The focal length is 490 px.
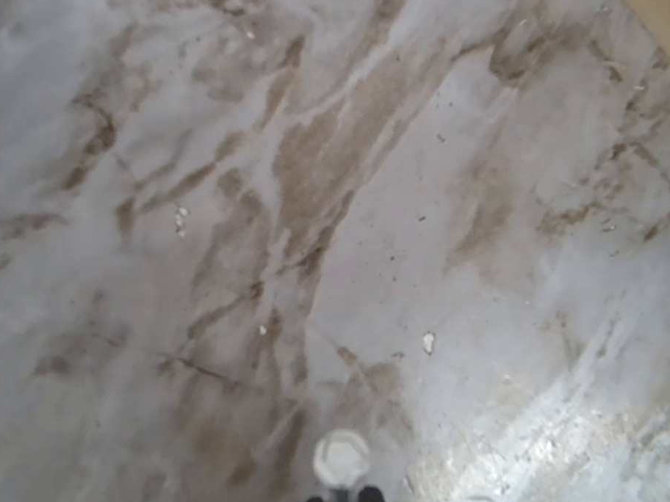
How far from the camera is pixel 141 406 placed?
4.13 inches

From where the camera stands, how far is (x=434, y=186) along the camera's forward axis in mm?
109

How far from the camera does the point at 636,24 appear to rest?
112 millimetres

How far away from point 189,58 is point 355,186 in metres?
0.043

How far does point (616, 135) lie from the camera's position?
0.113 metres

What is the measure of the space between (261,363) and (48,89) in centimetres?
6.9

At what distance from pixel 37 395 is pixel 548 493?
114 millimetres

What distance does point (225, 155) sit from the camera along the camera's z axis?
4.10 inches

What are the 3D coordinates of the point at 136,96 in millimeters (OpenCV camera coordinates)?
(-41, -30, 102)

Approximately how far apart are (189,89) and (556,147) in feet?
0.266

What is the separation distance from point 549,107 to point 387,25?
0.131ft

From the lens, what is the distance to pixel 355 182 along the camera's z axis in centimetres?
10.7

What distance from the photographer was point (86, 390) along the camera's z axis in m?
0.103

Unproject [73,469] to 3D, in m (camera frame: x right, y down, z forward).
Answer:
(-0.055, 0.043, 0.104)

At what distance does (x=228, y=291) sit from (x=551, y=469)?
8.2 centimetres

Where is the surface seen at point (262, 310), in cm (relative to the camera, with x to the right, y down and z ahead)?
(-1.6, 1.2, 10.7)

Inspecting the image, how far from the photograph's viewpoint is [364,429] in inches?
4.33

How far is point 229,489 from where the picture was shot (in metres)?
0.108
